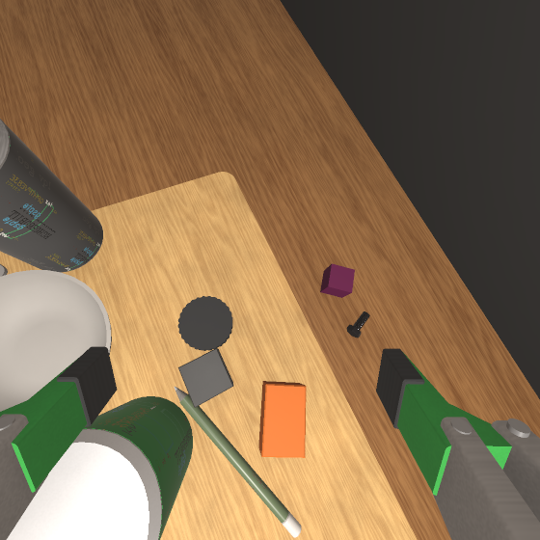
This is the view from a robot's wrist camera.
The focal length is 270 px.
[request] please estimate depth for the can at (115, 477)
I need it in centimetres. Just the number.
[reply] 11.4
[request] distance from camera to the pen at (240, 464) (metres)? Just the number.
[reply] 0.208
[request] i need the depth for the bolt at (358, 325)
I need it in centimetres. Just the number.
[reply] 25.6
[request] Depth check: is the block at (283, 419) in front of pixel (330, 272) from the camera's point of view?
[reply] yes
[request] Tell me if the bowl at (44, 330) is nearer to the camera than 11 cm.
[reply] no
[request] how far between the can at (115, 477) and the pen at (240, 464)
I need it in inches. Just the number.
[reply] 4.7
